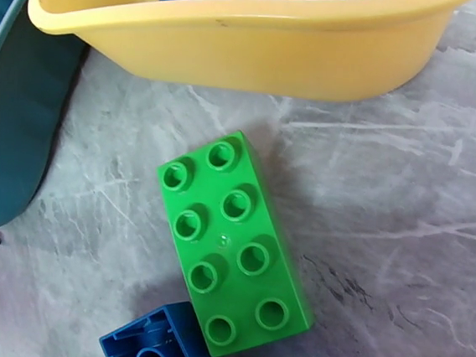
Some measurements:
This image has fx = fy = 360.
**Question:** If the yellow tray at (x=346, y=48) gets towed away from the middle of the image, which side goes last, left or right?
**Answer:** Left

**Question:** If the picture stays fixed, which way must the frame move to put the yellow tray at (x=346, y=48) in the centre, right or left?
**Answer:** Right

